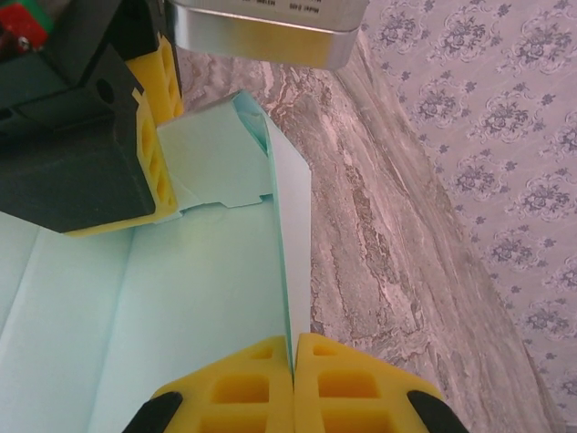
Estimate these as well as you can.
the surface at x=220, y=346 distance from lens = 114 millimetres
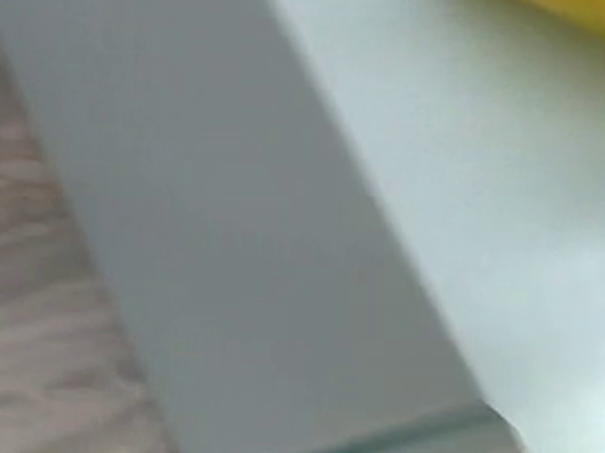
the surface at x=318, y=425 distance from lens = 148 millimetres
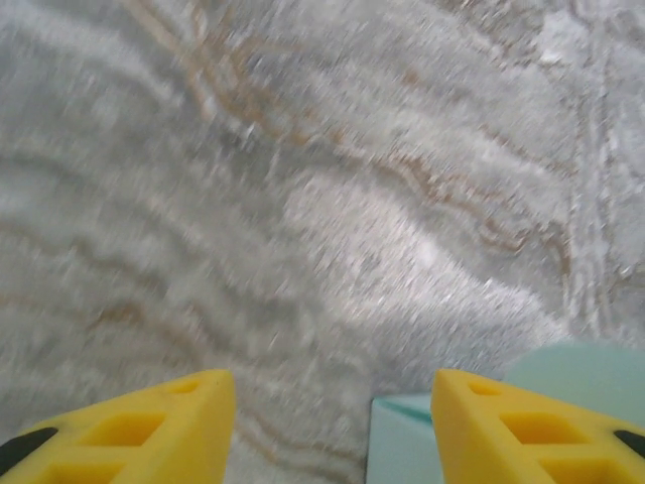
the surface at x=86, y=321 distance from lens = 106 millimetres
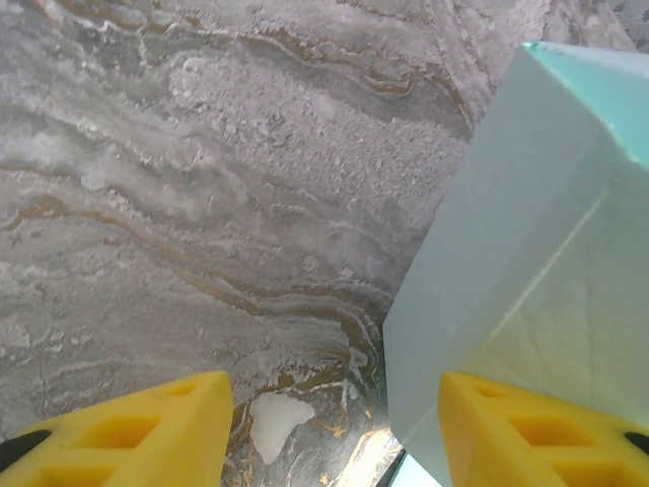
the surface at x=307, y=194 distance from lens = 156 millimetres
